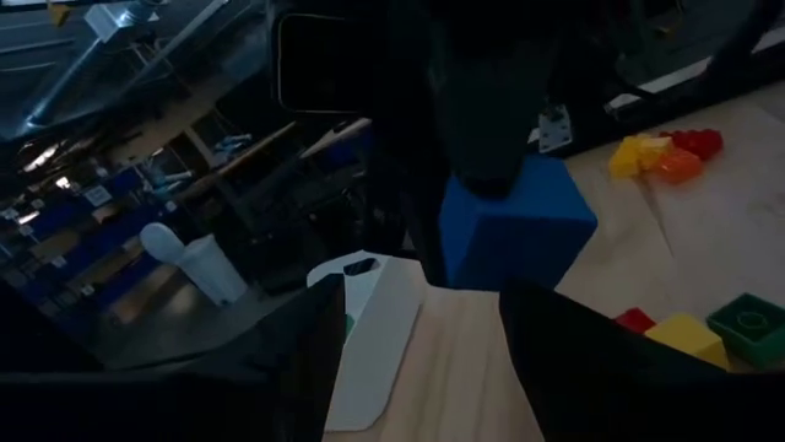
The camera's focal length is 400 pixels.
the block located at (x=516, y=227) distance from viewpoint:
4 inches
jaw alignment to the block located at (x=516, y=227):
right by 1 inch, up by 1 inch
